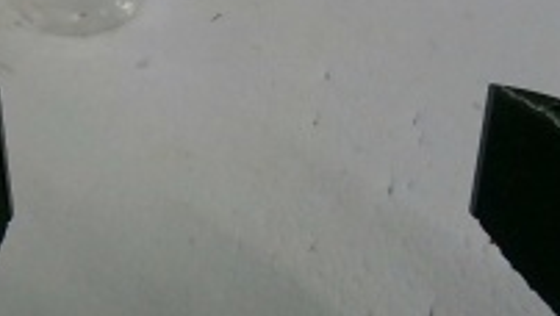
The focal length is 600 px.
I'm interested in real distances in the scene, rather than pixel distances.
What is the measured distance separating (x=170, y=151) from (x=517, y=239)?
90 millimetres

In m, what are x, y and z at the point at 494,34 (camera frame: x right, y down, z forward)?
(0.069, -0.041, 0.206)

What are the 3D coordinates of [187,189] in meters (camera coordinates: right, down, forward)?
(-0.024, 0.008, 0.153)

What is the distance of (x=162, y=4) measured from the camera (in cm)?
19.8

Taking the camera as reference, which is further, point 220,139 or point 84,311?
point 220,139

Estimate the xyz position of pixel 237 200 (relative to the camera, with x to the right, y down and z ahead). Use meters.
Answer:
(-0.011, 0.011, 0.153)

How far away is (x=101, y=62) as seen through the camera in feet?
0.581

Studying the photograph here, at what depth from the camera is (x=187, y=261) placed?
5.56 inches

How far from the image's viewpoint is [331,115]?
0.575 ft

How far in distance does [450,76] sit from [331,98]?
0.039 meters

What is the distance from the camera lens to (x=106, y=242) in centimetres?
14.1

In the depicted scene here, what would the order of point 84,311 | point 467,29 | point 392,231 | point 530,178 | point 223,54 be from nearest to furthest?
point 530,178
point 84,311
point 392,231
point 223,54
point 467,29

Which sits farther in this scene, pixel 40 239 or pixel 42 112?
pixel 42 112

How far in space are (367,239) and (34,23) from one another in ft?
0.402

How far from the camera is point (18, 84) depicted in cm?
16.8

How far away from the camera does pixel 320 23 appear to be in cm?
20.1

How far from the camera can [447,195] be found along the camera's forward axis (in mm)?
163

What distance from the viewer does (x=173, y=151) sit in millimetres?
160

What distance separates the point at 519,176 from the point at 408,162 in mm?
71

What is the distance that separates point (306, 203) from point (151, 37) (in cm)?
7.5

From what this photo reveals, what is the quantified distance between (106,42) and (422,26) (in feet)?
0.339

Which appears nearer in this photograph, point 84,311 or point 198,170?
point 84,311

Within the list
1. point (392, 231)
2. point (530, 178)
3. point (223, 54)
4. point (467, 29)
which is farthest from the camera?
point (467, 29)
